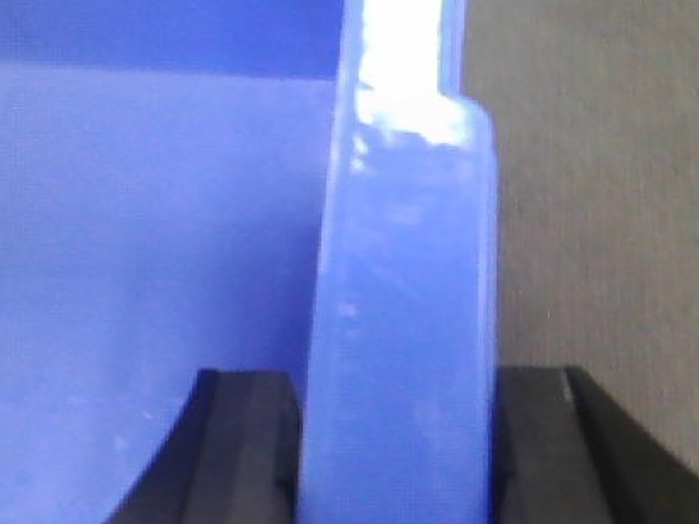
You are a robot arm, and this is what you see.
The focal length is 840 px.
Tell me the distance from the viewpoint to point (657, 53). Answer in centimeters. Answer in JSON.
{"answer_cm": 33.9}
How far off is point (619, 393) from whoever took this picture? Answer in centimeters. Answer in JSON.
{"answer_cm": 29.0}
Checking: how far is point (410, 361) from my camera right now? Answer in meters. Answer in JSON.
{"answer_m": 0.105}
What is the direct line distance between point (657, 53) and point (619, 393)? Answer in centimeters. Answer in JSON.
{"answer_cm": 14.4}
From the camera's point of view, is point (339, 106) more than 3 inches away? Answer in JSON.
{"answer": true}
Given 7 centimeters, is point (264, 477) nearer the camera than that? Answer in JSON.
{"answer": false}
